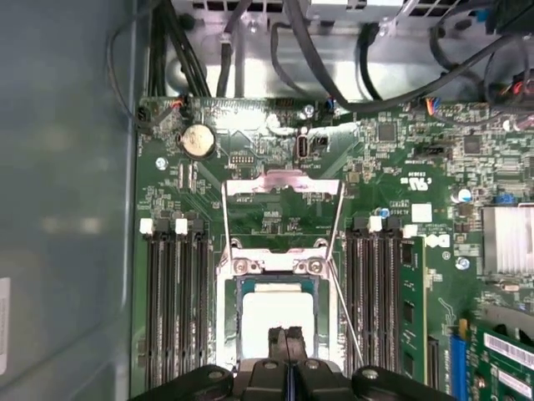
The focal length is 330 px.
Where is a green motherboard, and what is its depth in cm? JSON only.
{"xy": [271, 200], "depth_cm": 21.3}
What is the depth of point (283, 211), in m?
0.212
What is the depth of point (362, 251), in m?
0.209
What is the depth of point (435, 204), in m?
0.216
